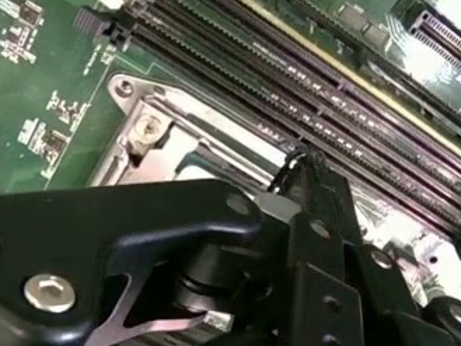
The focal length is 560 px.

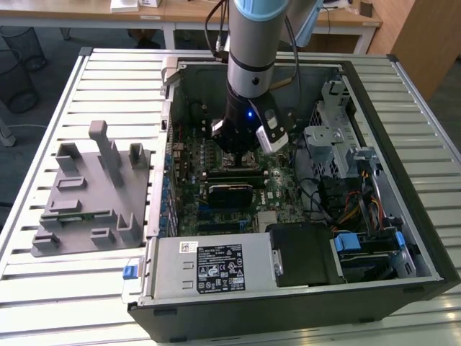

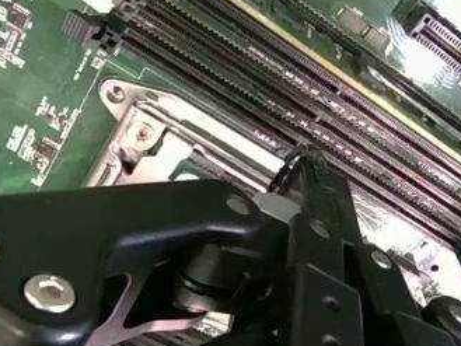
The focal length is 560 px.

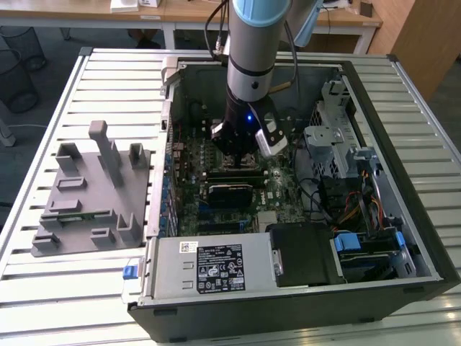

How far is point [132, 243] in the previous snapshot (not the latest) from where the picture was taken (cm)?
Point [132, 243] in the previous snapshot (not the latest) appears at a camera distance of 9.3 centimeters.

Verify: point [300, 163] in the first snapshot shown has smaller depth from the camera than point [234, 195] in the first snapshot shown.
No.

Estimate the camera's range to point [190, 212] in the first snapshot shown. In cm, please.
Seen from the camera, point [190, 212] in the first snapshot shown lies at a depth of 10.7 centimeters.

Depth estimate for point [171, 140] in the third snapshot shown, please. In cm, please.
From where the picture was taken, point [171, 140] in the third snapshot shown is about 17.2 centimeters away.

